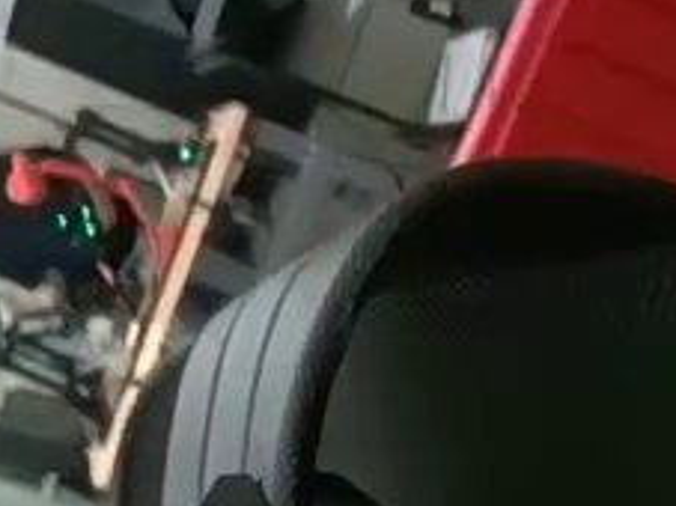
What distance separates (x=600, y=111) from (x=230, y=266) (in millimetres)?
2712

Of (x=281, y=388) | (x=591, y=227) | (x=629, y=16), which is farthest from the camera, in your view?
(x=629, y=16)

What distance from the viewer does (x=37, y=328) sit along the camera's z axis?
351.8 centimetres

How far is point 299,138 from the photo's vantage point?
3.101m

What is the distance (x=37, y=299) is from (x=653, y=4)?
3.155 m

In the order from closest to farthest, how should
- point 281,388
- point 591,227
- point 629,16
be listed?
point 281,388
point 591,227
point 629,16

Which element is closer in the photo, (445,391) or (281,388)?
(281,388)

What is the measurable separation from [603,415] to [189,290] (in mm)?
3044

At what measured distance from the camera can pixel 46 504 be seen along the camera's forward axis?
476.7cm

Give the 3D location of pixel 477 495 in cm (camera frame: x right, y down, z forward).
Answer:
(1.8, 3.3, 13.2)

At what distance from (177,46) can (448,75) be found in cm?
92.1

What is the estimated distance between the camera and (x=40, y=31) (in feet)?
11.123

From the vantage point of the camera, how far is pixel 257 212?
3171mm

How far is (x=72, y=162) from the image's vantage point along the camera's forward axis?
10.219ft

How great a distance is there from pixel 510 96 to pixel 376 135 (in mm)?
2997

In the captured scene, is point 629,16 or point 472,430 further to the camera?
point 629,16

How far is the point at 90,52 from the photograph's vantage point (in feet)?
11.202

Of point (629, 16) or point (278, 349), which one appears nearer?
point (278, 349)

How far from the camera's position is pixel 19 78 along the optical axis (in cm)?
363.0

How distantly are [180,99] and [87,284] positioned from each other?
75.2 centimetres

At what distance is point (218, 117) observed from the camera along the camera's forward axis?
3.053 metres

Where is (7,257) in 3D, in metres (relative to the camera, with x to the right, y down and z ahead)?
(-1.142, 0.009, 3.220)

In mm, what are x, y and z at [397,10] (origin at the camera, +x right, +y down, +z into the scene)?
(204, -923, 3935)
